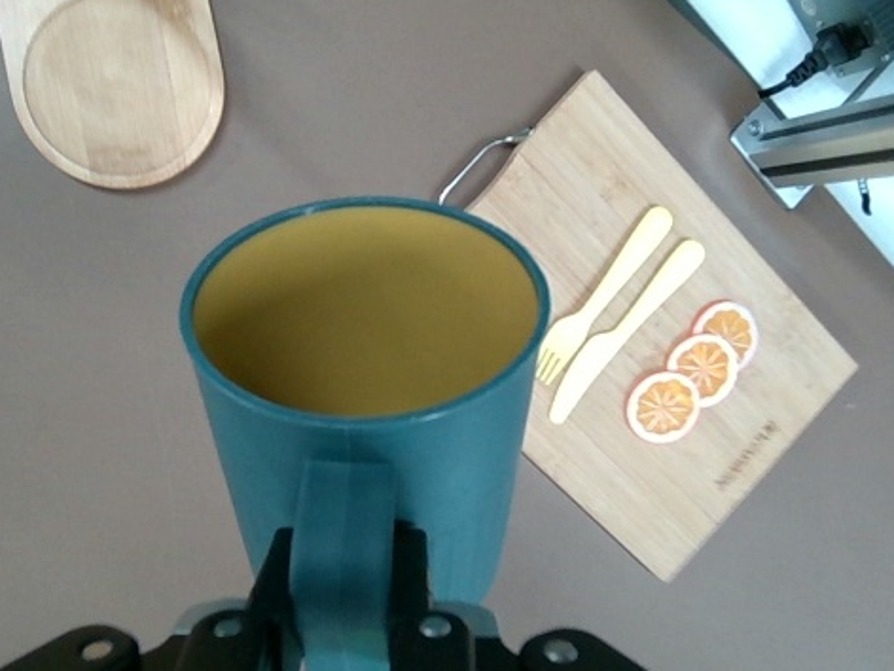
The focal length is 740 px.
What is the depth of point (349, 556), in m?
0.128
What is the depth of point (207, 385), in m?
0.145
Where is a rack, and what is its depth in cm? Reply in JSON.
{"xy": [107, 40], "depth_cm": 48.0}
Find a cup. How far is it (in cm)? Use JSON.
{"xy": [358, 429], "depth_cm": 13.6}
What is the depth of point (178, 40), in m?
0.487
